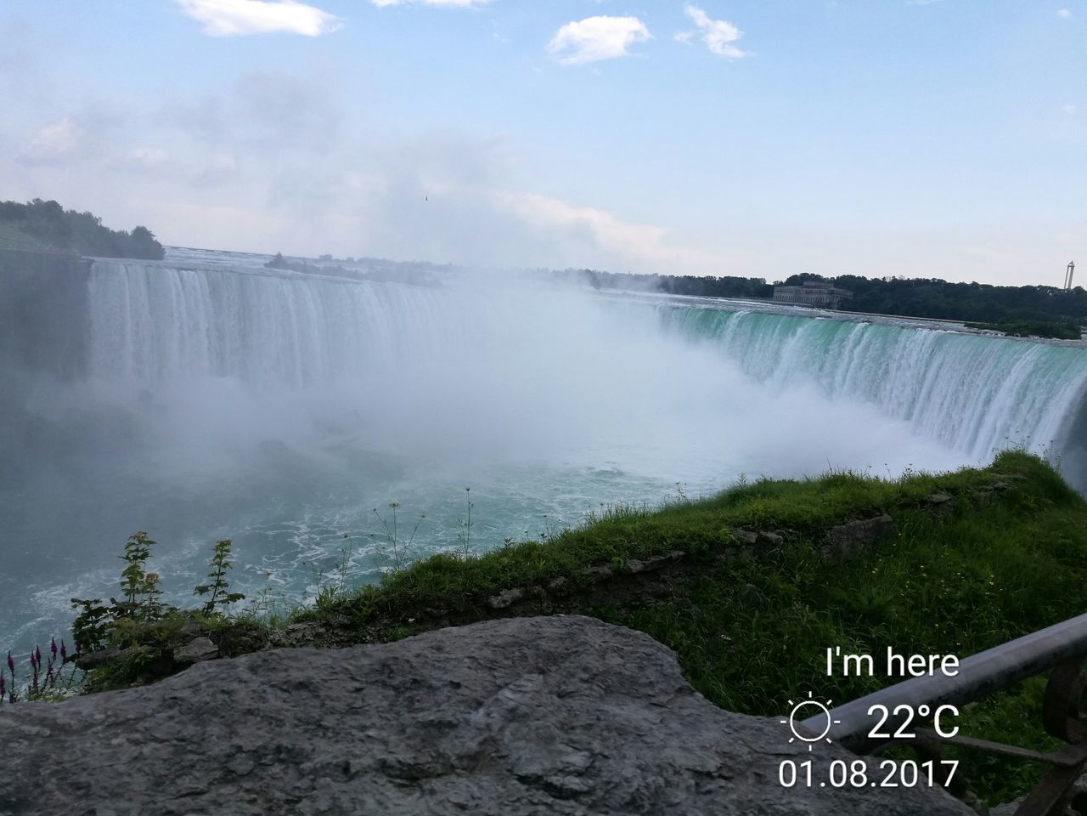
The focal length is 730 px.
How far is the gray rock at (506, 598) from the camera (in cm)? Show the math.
Edges: (490, 606), (524, 587)
True span ≈ 24.4 cm
Span in pixels = sqrt((524 - 490)^2 + (606 - 587)^2) = 39 px
Distance from the camera = focal length * true span / span in pixels = 730 * 24.4 / 39 = 456.7 cm
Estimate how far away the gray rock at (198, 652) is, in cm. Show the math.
Edges: (173, 658), (218, 647)
True span ≈ 23.9 cm
Span in pixels = sqrt((218 - 173)^2 + (658 - 647)^2) = 46 px
Distance from the camera = focal length * true span / span in pixels = 730 * 23.9 / 46 = 379.3 cm
